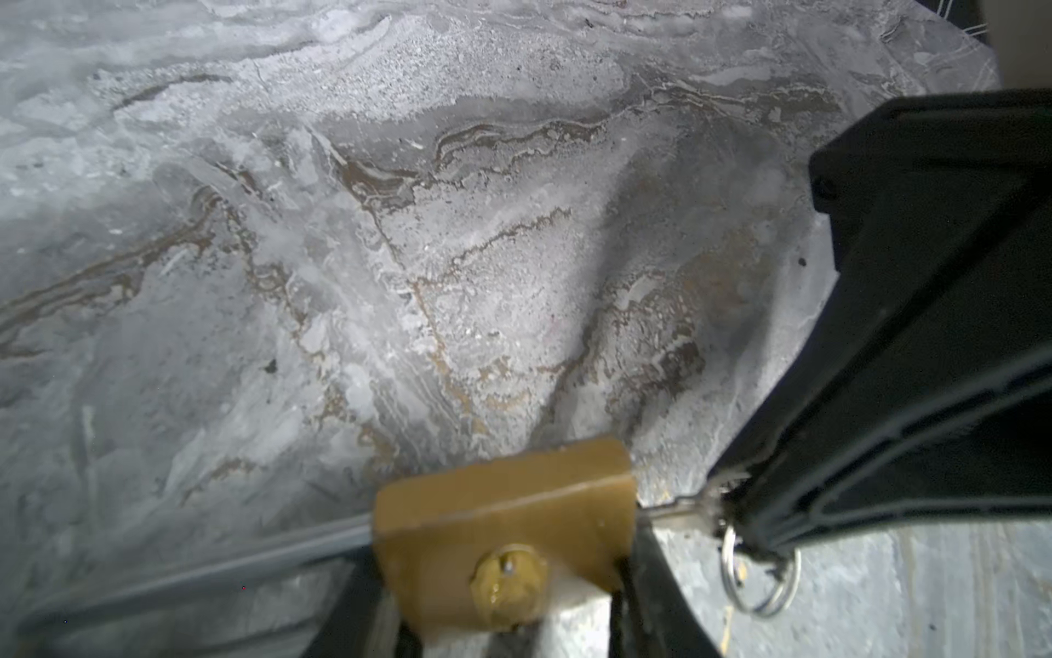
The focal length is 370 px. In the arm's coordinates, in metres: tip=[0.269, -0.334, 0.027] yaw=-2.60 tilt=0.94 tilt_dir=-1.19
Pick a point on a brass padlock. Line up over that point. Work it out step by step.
Brass padlock: at (508, 525)
Going straight down, the gripper lands at: (514, 520)
Gap right in the image ≈ -0.010 m
Gap up in the image ≈ 0.001 m
Image right, in the arm's axes = (cos(yaw), sin(yaw)) = (cos(-2.60), sin(-2.60)) = (-0.857, -0.516)
Image up, in the arm's axes = (-sin(yaw), cos(yaw)) = (0.516, -0.857)
Move = gap right × image right + gap up × image up = -0.010 × (-0.857, -0.516) + 0.001 × (0.516, -0.857) = (0.009, 0.004) m
Target = tip + move = (0.269, -0.334) + (0.009, 0.004) = (0.278, -0.330) m
Length of the move = √(0.009² + 0.004²) = 0.010 m
Lined up before the move (within 0.02 m)? 0.010 < 0.02, so yes
